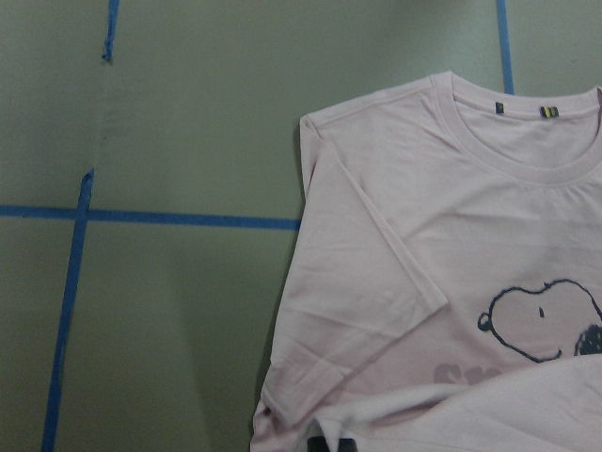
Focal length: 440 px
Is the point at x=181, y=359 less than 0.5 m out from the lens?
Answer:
Yes
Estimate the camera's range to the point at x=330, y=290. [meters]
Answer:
0.380 m
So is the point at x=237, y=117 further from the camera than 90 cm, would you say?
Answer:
No
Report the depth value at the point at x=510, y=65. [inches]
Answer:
17.6 in
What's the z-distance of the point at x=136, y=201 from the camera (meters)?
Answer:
0.390 m
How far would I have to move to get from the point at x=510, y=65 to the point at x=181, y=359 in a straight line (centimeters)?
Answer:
42.5 cm
